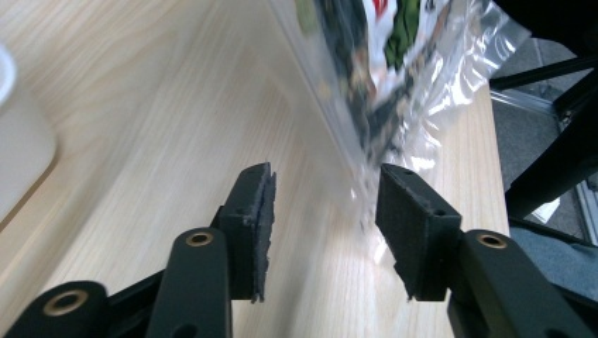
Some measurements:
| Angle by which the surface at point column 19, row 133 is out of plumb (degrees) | 10 deg |
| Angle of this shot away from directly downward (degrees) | 31 deg |
